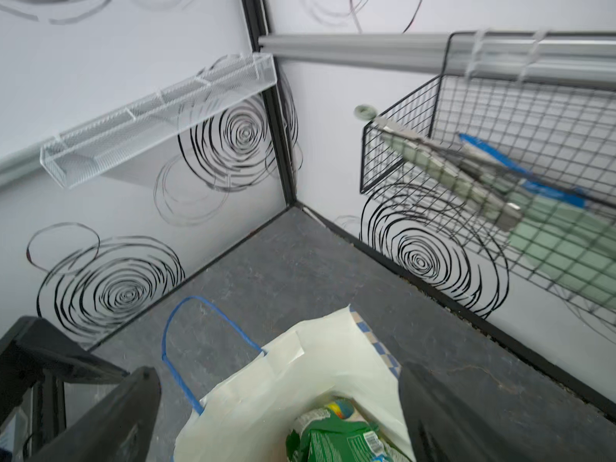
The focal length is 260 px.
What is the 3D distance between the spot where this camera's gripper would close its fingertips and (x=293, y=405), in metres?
0.317

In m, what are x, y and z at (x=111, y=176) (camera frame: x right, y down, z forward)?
(-0.417, -0.108, 0.503)

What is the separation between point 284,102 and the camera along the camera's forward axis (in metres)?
0.689

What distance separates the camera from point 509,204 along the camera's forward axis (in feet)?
0.780

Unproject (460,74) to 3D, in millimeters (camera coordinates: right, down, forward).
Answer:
(181, -177, 335)

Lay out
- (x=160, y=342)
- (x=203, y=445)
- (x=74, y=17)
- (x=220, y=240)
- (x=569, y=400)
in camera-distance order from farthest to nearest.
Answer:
(x=220, y=240)
(x=160, y=342)
(x=569, y=400)
(x=74, y=17)
(x=203, y=445)

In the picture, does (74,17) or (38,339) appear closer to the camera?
(38,339)

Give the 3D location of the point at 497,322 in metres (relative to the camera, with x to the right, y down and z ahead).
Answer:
(0.356, 0.164, 0.539)

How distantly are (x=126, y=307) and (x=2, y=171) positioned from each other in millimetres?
395

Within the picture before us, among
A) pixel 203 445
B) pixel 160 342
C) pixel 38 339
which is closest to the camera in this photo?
pixel 38 339

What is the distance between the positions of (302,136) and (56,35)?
0.517 m

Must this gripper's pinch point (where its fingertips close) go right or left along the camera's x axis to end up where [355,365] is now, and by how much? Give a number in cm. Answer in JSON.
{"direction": "right", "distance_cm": 6.9}

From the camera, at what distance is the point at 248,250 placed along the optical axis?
2.363ft

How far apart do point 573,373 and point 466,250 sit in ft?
0.758

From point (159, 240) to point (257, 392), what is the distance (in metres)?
0.504

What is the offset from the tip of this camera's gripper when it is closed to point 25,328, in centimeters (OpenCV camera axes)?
(-20.2, 1.9, 7.8)

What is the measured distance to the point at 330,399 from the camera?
40.7 centimetres

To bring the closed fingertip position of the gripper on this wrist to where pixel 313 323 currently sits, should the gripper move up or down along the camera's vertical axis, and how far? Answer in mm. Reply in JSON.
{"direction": "down", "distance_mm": 44}

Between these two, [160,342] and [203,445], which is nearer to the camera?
[203,445]

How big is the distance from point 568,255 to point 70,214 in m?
0.730

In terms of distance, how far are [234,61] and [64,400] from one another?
77.5cm

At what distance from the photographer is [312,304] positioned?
58.7 centimetres

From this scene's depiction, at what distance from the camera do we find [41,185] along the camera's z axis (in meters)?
0.429

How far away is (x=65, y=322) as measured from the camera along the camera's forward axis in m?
0.555

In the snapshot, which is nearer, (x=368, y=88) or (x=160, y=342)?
(x=368, y=88)

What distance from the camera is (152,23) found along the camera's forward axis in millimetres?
449

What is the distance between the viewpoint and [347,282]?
2.026 ft
